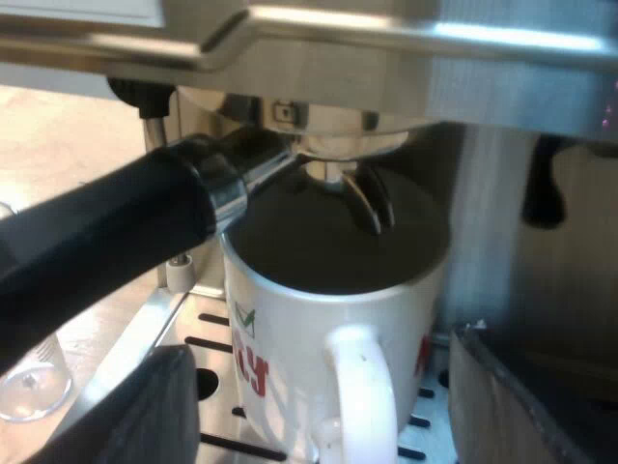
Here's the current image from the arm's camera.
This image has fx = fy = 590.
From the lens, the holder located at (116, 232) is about 13.0 cm away.
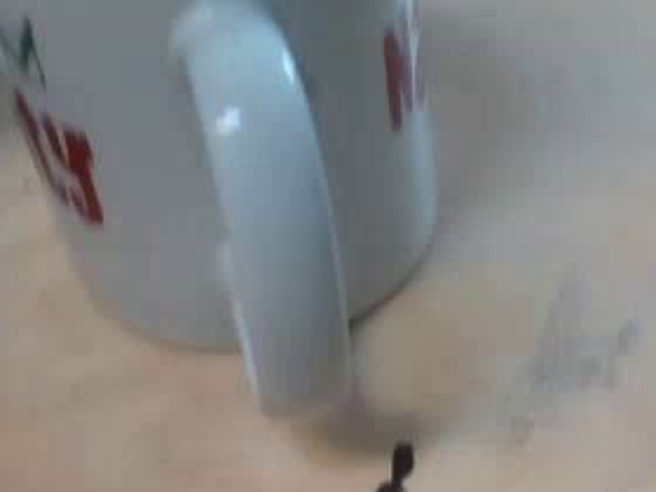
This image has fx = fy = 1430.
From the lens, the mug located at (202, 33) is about 22.7 cm away.
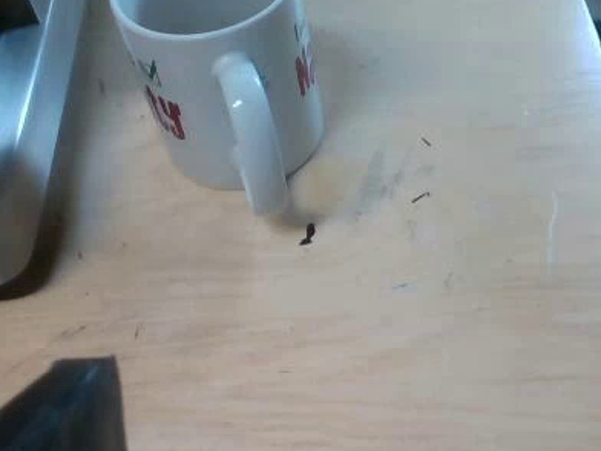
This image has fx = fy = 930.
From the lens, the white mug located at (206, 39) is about 38.6 cm away.
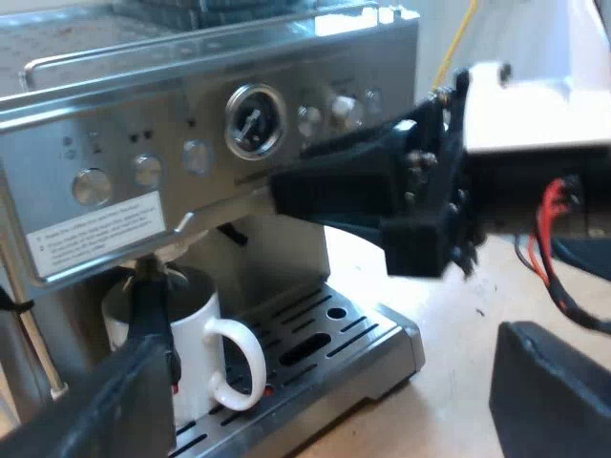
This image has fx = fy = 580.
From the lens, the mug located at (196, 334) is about 40.1 cm away.
